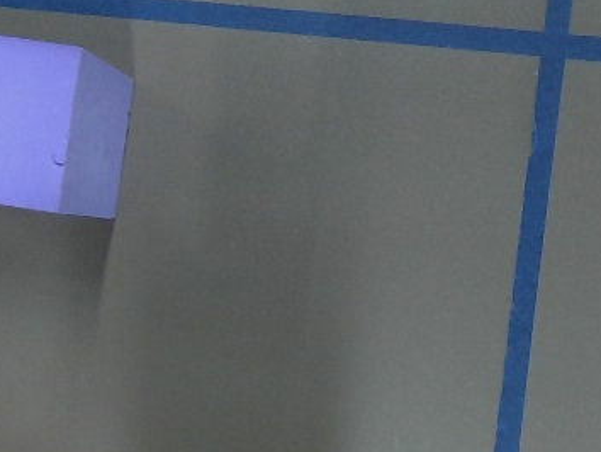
Prompt: Give me the range from the camera to the point at (508, 186).
[a] 15.8 cm
[b] 32.5 cm
Response: [b]

Prompt: Distance from the point at (0, 63) to the point at (206, 50)?
[a] 8.9 cm
[b] 37.5 cm
[c] 18.3 cm
Response: [a]

Prompt: Give the depth of the point at (280, 286) relative to the camera.
[a] 22.9 cm
[b] 70.5 cm
[c] 33.3 cm
[d] 48.5 cm
Response: [c]

Prompt: camera to the point at (206, 50) distance pls
[a] 33.7 cm
[b] 352.9 cm
[c] 161.4 cm
[d] 73.8 cm
Response: [a]

Prompt: Where along the depth axis is the point at (437, 182), counting from the camera?
[a] 126.4 cm
[b] 64.4 cm
[c] 32.8 cm
Response: [c]

Prompt: From the camera, how far is the point at (323, 257)?
[a] 20.6 cm
[b] 33.2 cm
[c] 8.0 cm
[d] 12.8 cm
Response: [b]

Prompt: For the log: distance between the point at (437, 182) and the point at (280, 286)?
[a] 7.9 cm
[b] 4.3 cm
Response: [a]

Prompt: Camera distance of the point at (43, 48)?
[a] 27.9 cm
[b] 54.3 cm
Response: [a]

